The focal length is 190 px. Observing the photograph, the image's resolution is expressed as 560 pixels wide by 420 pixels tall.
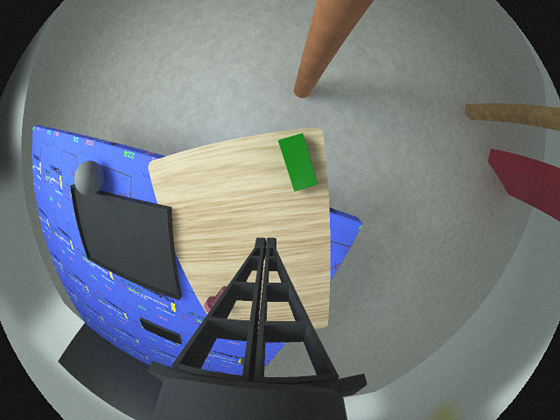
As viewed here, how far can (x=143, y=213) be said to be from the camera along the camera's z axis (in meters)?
0.27

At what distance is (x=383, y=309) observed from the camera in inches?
56.78

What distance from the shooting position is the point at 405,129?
89.6 cm

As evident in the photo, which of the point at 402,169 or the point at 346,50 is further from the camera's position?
the point at 402,169

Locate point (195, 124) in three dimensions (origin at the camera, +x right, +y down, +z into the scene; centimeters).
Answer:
(-47.6, -48.1, 90.7)

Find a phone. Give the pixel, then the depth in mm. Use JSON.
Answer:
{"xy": [160, 331], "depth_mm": 396}

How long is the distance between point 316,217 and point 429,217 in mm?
1357

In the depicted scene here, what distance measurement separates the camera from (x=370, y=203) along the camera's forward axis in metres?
1.07

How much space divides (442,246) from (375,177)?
3.364 feet

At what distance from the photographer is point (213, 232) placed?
280 millimetres

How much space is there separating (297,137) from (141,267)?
392 millimetres

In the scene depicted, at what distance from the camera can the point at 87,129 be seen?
845 mm

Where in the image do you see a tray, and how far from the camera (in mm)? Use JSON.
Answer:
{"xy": [129, 239], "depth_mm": 287}

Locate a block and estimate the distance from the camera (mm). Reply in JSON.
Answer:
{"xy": [297, 162], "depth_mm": 222}

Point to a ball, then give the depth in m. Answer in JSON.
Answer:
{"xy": [88, 178], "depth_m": 0.195}

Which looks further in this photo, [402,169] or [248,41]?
[402,169]

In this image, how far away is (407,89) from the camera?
0.80 m

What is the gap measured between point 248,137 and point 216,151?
0.05m

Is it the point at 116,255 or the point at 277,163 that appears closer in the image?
the point at 277,163

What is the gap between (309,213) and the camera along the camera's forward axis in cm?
26.8

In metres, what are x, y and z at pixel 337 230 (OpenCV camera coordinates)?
(0.088, 0.032, 0.278)
